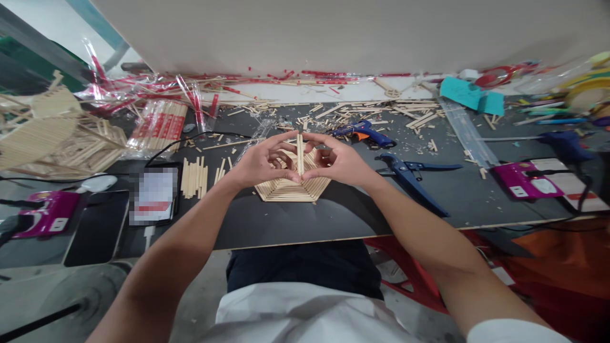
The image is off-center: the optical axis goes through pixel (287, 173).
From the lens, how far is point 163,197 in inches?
12.72

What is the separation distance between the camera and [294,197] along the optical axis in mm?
300

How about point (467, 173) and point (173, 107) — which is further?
point (173, 107)

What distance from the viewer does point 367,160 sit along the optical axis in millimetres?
354

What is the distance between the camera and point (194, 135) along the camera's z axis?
370 mm

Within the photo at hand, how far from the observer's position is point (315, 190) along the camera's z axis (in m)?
0.306

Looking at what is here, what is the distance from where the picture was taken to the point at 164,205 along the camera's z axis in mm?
278

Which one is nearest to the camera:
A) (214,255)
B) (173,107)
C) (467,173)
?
(467,173)

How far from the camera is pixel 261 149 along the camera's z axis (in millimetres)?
230

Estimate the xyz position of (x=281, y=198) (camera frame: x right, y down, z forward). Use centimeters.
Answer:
(-1.2, 6.7, 30.1)

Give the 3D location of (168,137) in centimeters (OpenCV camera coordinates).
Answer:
(-27.2, -10.9, 34.6)

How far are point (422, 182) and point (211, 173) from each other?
45.2 cm

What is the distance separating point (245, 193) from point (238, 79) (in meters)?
0.450

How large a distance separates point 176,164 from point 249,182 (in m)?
0.211

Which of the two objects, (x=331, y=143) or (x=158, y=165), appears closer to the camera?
(x=331, y=143)

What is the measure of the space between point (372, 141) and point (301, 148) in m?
0.231

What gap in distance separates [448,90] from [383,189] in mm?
506

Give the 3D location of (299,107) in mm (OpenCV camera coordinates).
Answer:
(32, -243, 425)

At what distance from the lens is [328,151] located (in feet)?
0.906

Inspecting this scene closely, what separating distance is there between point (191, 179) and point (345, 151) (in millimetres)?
306

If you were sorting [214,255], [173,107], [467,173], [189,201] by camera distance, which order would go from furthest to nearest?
[214,255] → [173,107] → [467,173] → [189,201]

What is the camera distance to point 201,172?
0.329 m
